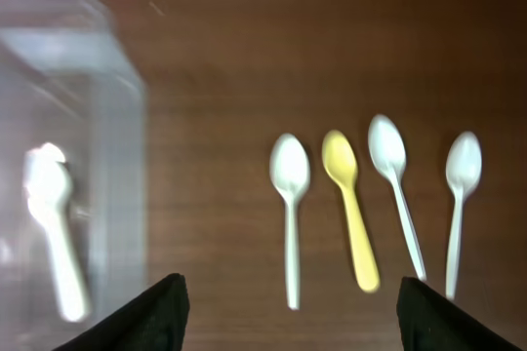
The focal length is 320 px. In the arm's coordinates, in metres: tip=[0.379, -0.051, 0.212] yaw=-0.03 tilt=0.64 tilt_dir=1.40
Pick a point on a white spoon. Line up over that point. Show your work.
White spoon: at (386, 149)
Spot straight below the gripper: (269, 255)
Error right in the picture ≈ 0.118 m
Error up in the picture ≈ 0.107 m
Picture right, in the arm's axes = (cos(yaw), sin(yaw)) = (cos(-0.03), sin(-0.03)) = (1.000, -0.030)
Picture up, in the arm's axes = (-sin(yaw), cos(yaw)) = (0.030, 1.000)
Move = error right × picture right + error up × picture up = 0.118 × (1.000, -0.030) + 0.107 × (0.030, 1.000) = (0.121, 0.103) m
New position = tip + move = (0.379, -0.051) + (0.121, 0.103) = (0.500, 0.052) m
Distance to move = √(0.121² + 0.103²) = 0.159 m
Lined up to begin with (within 0.02 m)? 0.159 ≥ 0.02, so no
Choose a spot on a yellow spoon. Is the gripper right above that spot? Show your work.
Yellow spoon: at (339, 157)
Spot straight below the gripper: (269, 255)
Error right in the picture ≈ 0.068 m
Error up in the picture ≈ 0.097 m
Picture right, in the arm's axes = (cos(yaw), sin(yaw)) = (cos(-0.03), sin(-0.03)) = (1.000, -0.030)
Picture up, in the arm's axes = (-sin(yaw), cos(yaw)) = (0.030, 1.000)
Move = error right × picture right + error up × picture up = 0.068 × (1.000, -0.030) + 0.097 × (0.030, 1.000) = (0.071, 0.095) m
New position = tip + move = (0.379, -0.051) + (0.071, 0.095) = (0.450, 0.044) m
Distance to move = √(0.071² + 0.095²) = 0.119 m
Lined up (within 0.02 m)? 0.119 ≥ 0.02, so no
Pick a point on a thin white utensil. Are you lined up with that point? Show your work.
Thin white utensil: at (46, 176)
Spot straight below the gripper: (269, 255)
Error right in the picture ≈ -0.212 m
Error up in the picture ≈ 0.072 m
Picture right, in the arm's axes = (cos(yaw), sin(yaw)) = (cos(-0.03), sin(-0.03)) = (1.000, -0.030)
Picture up, in the arm's axes = (-sin(yaw), cos(yaw)) = (0.030, 1.000)
Move = error right × picture right + error up × picture up = -0.212 × (1.000, -0.030) + 0.072 × (0.030, 1.000) = (-0.210, 0.078) m
New position = tip + move = (0.379, -0.051) + (-0.210, 0.078) = (0.169, 0.027) m
Distance to move = √((-0.210)² + 0.078²) = 0.224 m
Lined up (within 0.02 m)? 0.224 ≥ 0.02, so no
